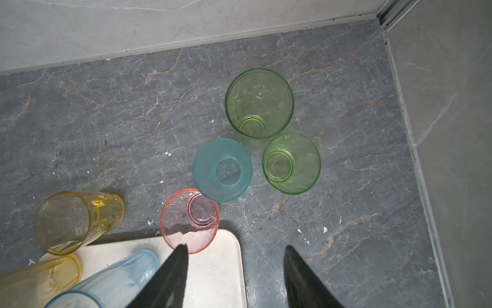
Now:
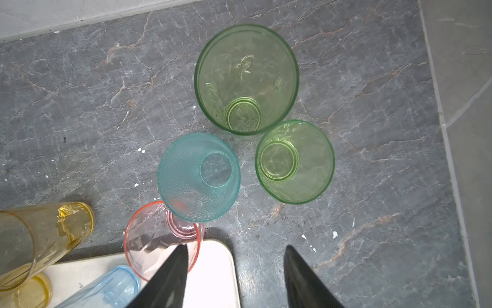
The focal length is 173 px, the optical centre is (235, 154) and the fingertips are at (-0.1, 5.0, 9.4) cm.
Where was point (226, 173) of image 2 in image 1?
[236, 175]
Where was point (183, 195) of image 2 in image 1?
[202, 191]
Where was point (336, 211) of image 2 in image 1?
[326, 210]
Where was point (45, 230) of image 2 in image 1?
[96, 209]
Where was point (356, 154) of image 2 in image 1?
[342, 164]
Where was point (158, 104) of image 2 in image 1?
[184, 117]
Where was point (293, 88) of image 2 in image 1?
[289, 110]
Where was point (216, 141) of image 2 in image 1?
[231, 148]
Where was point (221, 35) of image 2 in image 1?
[244, 73]
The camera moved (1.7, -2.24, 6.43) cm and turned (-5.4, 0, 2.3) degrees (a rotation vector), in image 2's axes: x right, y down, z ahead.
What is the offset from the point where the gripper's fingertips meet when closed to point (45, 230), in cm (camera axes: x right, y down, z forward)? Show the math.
In image 1: (96, 209)
Lens distortion: small
With the camera's turn undone = (96, 209) rotated by (5.4, 0, -2.3) degrees = (102, 197)
Parallax in x = 102 - 45 = 57 px
Pixels from centre = 102 - 235 = -133 px
Depth = (focal length × move right - pixels from centre × move ahead) / parallax = (173 × 1.7 - (-133) × 6.43) / 57 = (294.1 - (-855.19)) / 57 = 1149.29 / 57 = 20.2 cm
Right of the camera ≈ -22.3 cm
Down from the camera ≈ 8.3 cm
From the fingertips = (right, down, depth) - fingertips = (-22.3, 8.3, 20.2) - (-0.1, 5.0, 9.4) = (-22.2, 3.3, 10.8) cm
Is that point where the fingertips would close? no
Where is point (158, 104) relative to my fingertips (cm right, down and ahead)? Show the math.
In image 1: (184, 117)
Lens distortion: small
With the camera's turn undone = (184, 117) rotated by (5.4, 0, -2.3) degrees = (181, 102)
Parallax in x = 181 - 158 = 23 px
Pixels from centre = 181 - 235 = -54 px
Depth = (focal length × move right - pixels from centre × move ahead) / parallax = (173 × 1.7 - (-54) × 6.43) / 23 = (294.1 - (-347.22)) / 23 = 641.32 / 23 = 27.9 cm
Right of the camera ≈ -12.4 cm
Down from the camera ≈ -7.5 cm
From the fingertips = (right, down, depth) - fingertips = (-12.4, -7.5, 27.9) - (-0.1, 5.0, 9.4) = (-12.3, -12.5, 18.5) cm
Is that point where the fingertips would close? no
